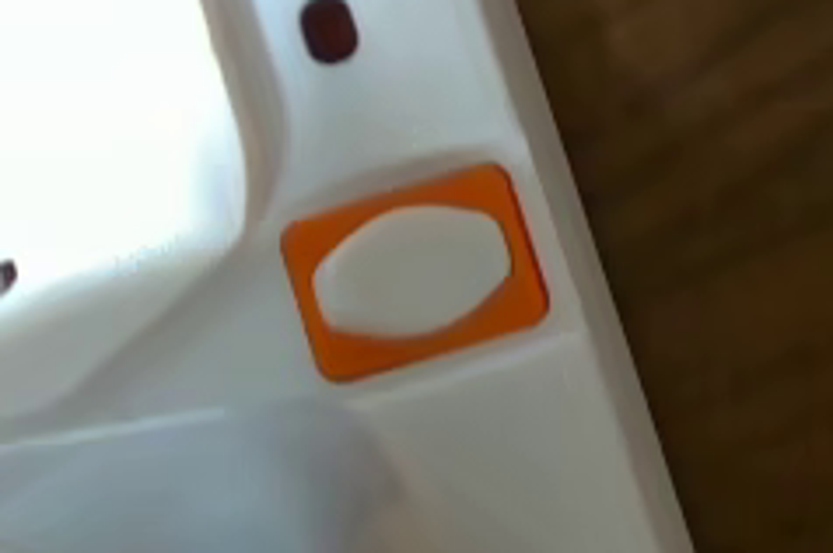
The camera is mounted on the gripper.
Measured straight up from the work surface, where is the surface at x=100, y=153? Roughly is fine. 3 cm.
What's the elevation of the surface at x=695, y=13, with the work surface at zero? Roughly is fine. 0 cm.
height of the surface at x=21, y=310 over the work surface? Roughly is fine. 3 cm.
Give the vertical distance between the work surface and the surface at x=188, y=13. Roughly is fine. 3 cm.
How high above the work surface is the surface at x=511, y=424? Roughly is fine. 2 cm.
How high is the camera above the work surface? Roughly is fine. 12 cm.
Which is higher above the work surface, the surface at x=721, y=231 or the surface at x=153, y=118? The surface at x=153, y=118.
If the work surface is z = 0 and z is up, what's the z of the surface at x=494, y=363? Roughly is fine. 2 cm.
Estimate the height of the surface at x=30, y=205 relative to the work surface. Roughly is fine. 3 cm.
